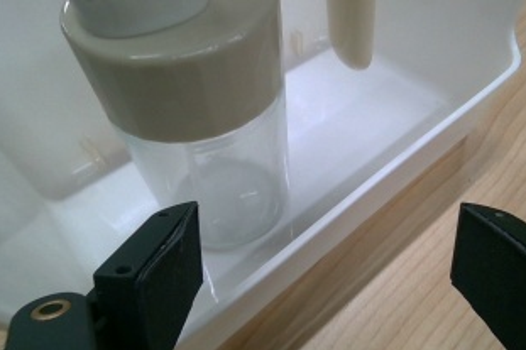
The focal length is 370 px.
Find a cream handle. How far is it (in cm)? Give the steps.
Pixel: (350, 32)
Opposite edges: (328, 34), (372, 34)
Span in pixels = 372 − 328 = 44 px
Physical span ≈ 1.7 cm
Distance from the camera = focal length × physical span ÷ span in pixels = 370 × 1.7 ÷ 44 = 14.3 cm
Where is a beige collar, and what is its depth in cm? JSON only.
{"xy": [181, 71], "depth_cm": 9.0}
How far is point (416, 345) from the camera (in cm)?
15.1
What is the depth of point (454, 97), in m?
0.22
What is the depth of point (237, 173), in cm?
12.8
